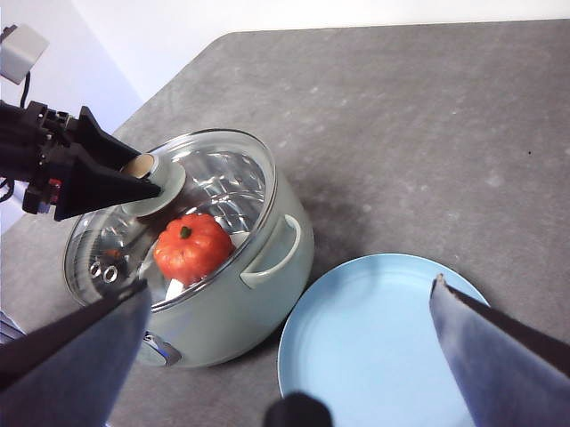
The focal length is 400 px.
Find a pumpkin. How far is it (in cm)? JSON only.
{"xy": [192, 247], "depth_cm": 41.3}
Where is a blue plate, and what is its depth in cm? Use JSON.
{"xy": [375, 338], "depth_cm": 39.1}
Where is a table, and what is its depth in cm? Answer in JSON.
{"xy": [428, 133], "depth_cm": 54.4}
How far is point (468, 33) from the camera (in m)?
0.66
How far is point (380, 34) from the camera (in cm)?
76.2
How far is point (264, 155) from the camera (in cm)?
42.8
